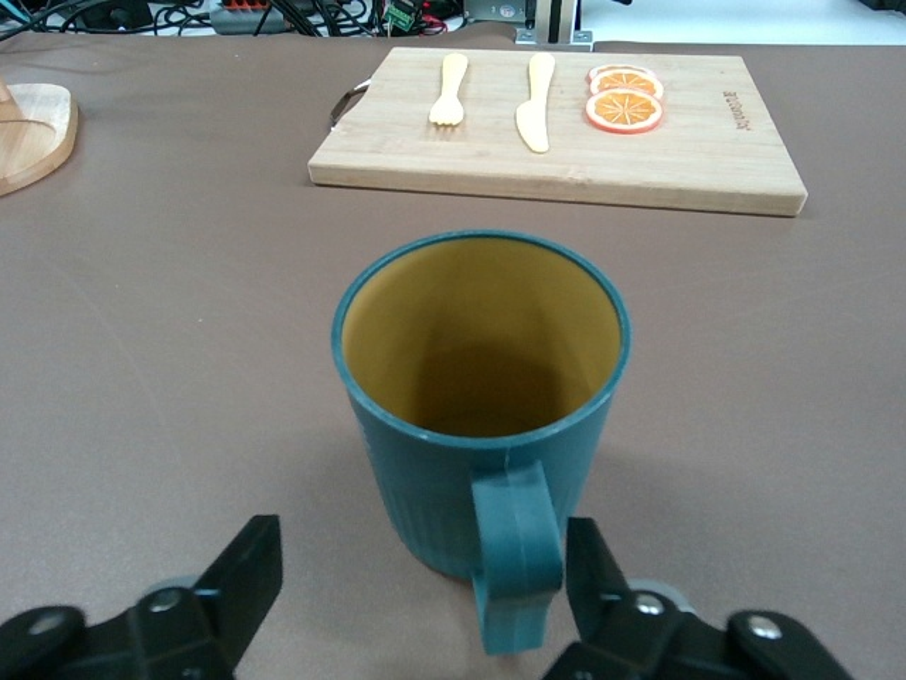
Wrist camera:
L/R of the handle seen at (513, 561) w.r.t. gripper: right
